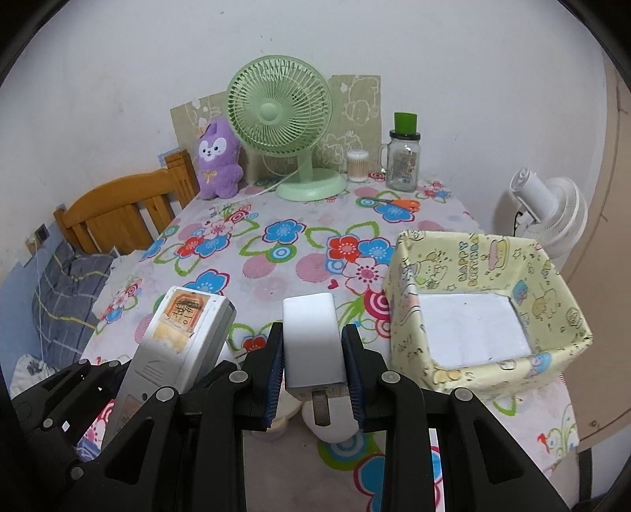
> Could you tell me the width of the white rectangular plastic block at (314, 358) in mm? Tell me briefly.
Probably around 25 mm.
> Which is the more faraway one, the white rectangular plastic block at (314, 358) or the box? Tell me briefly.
Probably the box.
